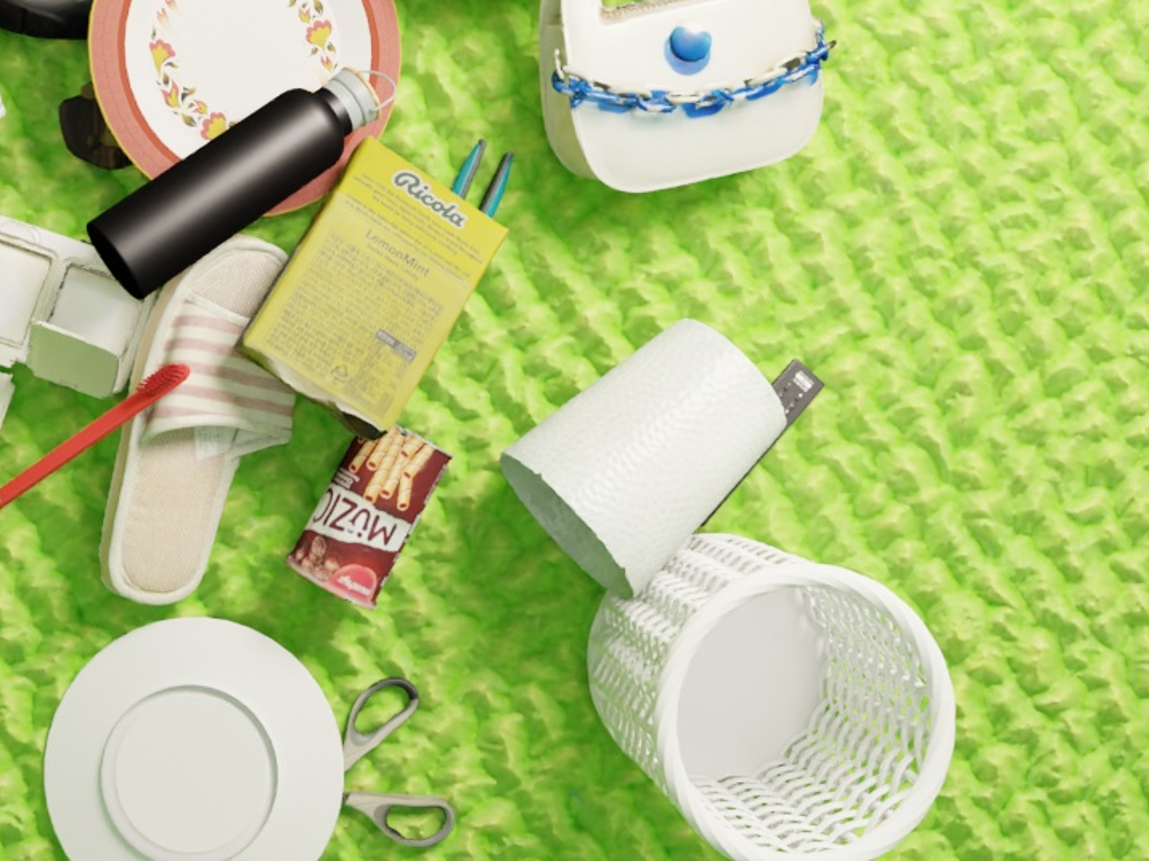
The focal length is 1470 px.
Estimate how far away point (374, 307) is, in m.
0.980
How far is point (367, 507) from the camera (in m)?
0.985
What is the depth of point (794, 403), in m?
1.076
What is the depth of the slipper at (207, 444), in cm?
100.6
